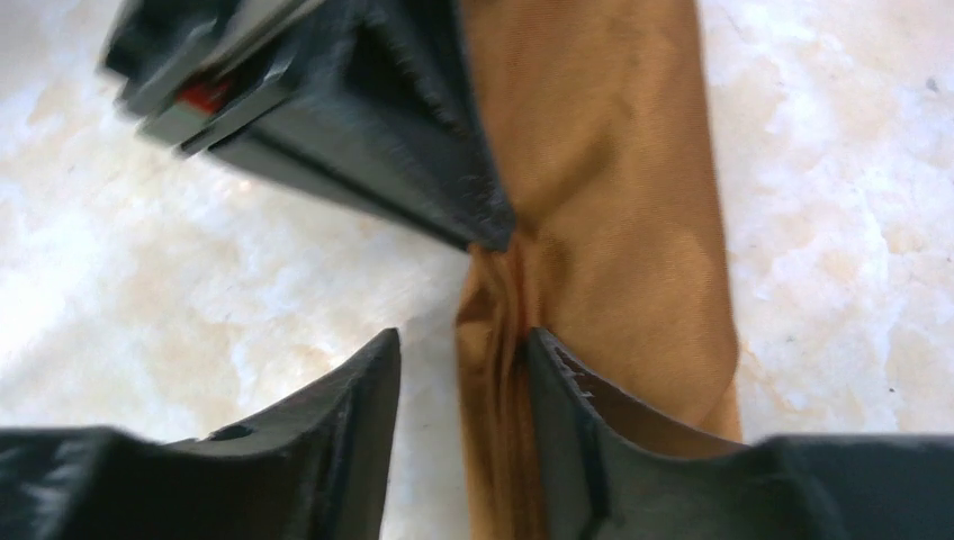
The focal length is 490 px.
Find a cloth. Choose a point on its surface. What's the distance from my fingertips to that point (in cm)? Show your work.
Where the fingertips would meet: at (464, 340), depth ≈ 14.9 cm
Cloth: at (608, 275), depth ≈ 15.3 cm
Ahead = object depth - fingertip depth = 15.3 - 14.9 = 0.4 cm
Right of the fingertips ≈ 4.5 cm
Down from the fingertips ≈ -2.0 cm
Total distance = √(ahead² + right² + down²) = √(0.4² + 4.5² + (-2.0)²) = 4.9 cm
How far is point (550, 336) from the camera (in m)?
0.141
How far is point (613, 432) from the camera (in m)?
0.075
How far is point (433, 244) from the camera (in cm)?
16.0
